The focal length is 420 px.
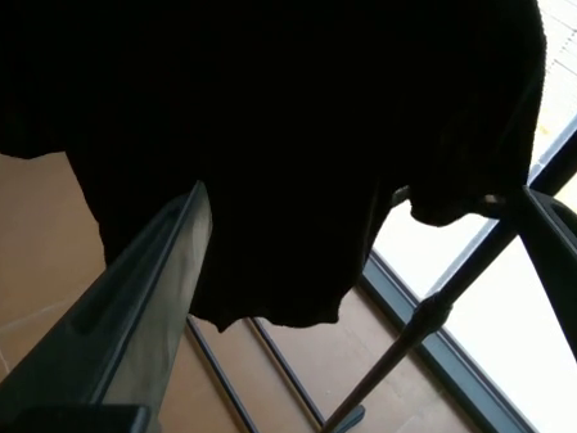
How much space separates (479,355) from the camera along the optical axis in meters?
1.237

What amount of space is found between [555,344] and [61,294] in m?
1.384

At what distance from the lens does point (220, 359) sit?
113.0cm

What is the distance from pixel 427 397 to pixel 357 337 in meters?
0.255

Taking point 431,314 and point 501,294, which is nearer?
point 431,314

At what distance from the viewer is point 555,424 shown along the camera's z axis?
3.722 ft

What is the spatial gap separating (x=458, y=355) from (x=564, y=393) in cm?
30.3

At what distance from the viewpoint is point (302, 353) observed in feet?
3.814

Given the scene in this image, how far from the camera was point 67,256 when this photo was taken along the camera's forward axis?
51.31 inches

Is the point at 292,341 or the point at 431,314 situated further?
the point at 292,341

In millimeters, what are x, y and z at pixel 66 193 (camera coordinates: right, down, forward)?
(-730, -75, 1445)

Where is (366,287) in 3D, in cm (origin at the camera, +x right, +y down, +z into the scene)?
(25.7, 23.0, 131.6)

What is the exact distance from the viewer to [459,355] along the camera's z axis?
1212mm

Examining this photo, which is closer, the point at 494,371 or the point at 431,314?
the point at 431,314

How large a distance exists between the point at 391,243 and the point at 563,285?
1.338m

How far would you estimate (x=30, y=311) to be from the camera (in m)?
1.182

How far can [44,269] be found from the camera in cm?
126.6

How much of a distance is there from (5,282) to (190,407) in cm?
64.2

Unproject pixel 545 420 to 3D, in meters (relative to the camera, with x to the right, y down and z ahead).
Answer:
(0.771, 0.615, 1.143)

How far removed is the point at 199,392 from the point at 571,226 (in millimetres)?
1107

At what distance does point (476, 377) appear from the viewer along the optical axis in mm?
1180
